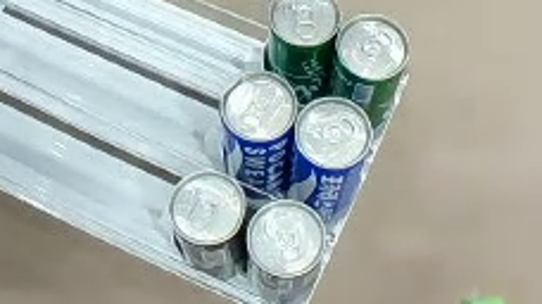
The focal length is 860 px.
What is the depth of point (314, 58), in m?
0.599
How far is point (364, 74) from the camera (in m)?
0.580
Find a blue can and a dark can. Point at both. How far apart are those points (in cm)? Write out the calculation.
Blue can: pixel (331, 124), depth ≈ 56.3 cm
Dark can: pixel (305, 13), depth ≈ 60.2 cm
Offset across the image ≈ 7.7 cm
Depth offset = 60.2 - 56.3 = 3.9 cm
Straight-line distance = sqrt(offset across the image^2 + depth offset^2) = sqrt(7.7^2 + 3.9^2) = 8.6 cm
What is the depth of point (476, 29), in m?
0.754
